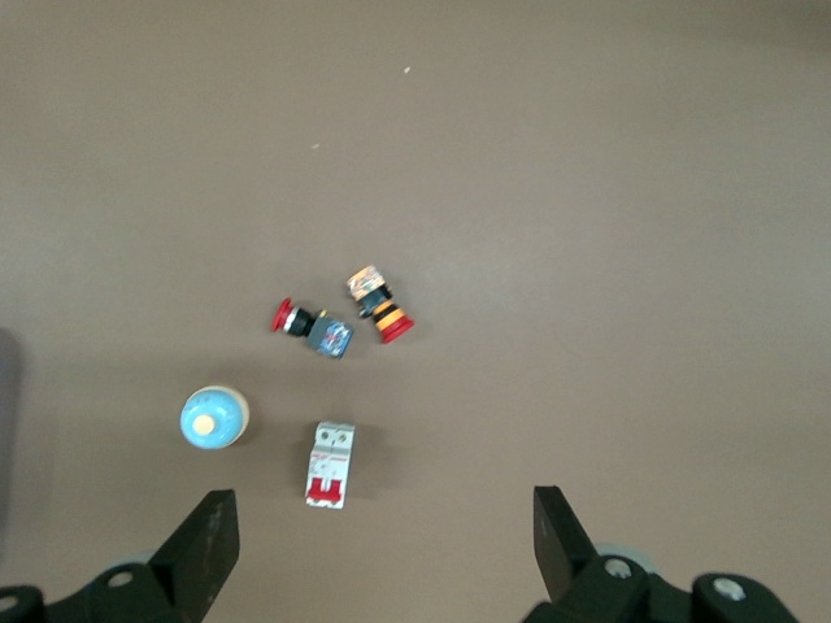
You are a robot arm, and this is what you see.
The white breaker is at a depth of 467 millimetres.
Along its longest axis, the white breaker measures 77 millimetres.
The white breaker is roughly 35 millimetres across.
